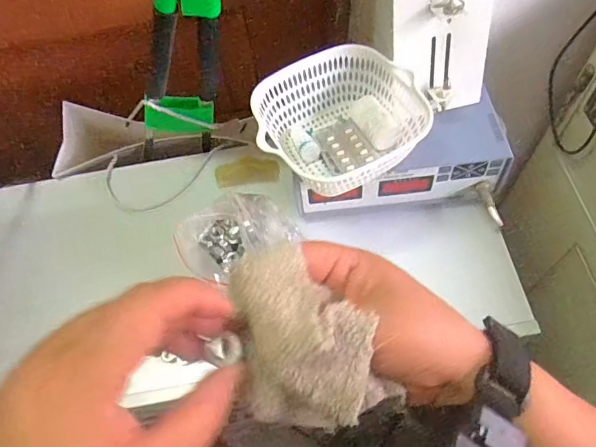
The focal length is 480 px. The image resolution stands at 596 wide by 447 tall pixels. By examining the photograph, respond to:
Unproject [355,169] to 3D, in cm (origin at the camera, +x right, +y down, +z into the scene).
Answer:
(6.6, -6.2, 55.1)

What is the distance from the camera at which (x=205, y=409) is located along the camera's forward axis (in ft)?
0.677

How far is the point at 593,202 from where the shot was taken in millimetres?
790

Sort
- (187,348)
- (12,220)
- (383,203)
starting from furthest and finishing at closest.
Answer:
(12,220) → (383,203) → (187,348)

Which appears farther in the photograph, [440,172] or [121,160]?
[121,160]

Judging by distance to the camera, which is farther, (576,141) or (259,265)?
(576,141)

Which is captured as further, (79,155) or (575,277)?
(575,277)

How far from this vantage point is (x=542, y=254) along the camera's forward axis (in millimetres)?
924

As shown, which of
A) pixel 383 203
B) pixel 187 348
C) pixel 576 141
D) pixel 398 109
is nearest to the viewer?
pixel 187 348

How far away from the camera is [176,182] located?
690 millimetres

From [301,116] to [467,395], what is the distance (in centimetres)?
41.8

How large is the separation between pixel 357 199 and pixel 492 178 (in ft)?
0.564

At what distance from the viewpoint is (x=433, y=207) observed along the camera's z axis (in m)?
0.632

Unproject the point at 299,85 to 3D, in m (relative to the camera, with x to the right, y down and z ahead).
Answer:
(0.002, -0.164, 0.567)

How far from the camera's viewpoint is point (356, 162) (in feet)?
1.820

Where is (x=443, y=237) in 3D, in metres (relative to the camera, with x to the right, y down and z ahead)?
(0.198, 0.020, 0.644)

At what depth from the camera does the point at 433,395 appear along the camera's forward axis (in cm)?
24.7

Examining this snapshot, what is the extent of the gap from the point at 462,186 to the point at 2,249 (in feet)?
2.075

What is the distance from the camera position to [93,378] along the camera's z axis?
0.167 meters

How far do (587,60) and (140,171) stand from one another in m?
0.702

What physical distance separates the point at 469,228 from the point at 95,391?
0.548m

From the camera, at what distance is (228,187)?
0.682 meters

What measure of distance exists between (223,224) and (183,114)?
0.622 ft
